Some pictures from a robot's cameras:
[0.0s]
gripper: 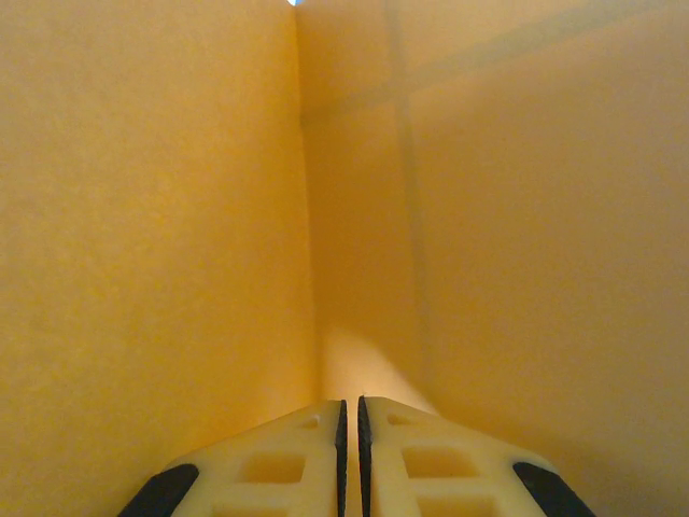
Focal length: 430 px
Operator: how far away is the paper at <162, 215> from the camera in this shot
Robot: Relative to the camera, the paper at <162, 215> sits at a depth of 2.6 inches.
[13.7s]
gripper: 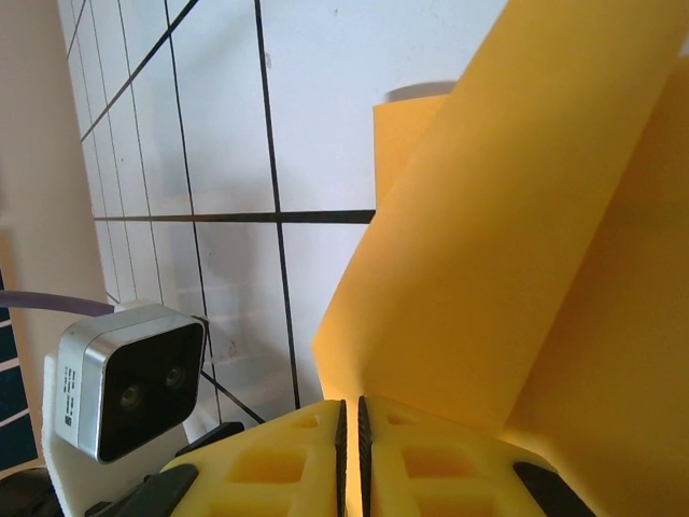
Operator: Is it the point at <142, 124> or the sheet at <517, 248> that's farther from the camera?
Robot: Comparing the point at <142, 124> with the sheet at <517, 248>, the object at greater depth is the point at <142, 124>.
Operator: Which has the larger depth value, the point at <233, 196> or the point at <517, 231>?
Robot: From the camera's viewpoint, the farther of the point at <233, 196> and the point at <517, 231> is the point at <233, 196>.
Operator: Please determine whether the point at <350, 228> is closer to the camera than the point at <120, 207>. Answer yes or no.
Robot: yes
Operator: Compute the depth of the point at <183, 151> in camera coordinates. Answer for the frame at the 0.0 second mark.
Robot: Relative to the camera, the point at <183, 151> sits at a depth of 2.8 inches.
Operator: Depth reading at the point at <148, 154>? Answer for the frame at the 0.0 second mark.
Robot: From where the picture was taken, the point at <148, 154> is about 2.6 inches away.
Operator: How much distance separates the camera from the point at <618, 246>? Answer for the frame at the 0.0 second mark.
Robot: Measured from the camera, the point at <618, 246> is 2.5 inches away.
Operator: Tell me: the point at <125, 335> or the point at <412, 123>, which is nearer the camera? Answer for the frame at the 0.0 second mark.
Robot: Measured from the camera, the closer of the point at <125, 335> and the point at <412, 123> is the point at <125, 335>.
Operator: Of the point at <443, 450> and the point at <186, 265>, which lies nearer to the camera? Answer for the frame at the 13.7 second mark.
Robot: When the point at <443, 450> and the point at <186, 265> are compared by distance to the camera, the closer is the point at <443, 450>.
